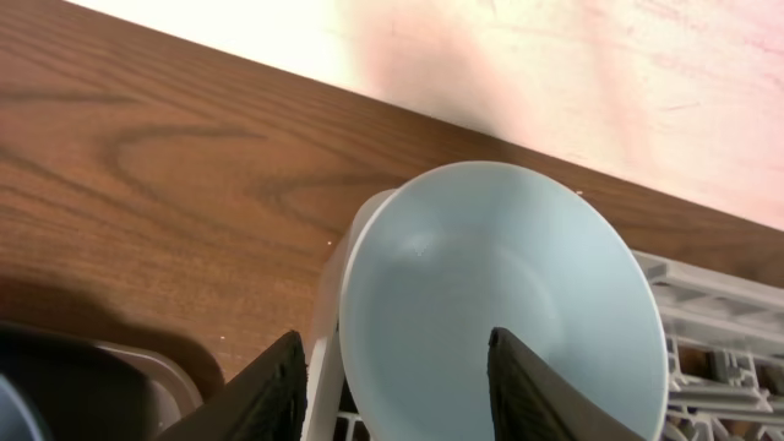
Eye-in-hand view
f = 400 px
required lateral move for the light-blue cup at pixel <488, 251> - right
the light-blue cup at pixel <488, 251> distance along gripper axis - 3.2 inches
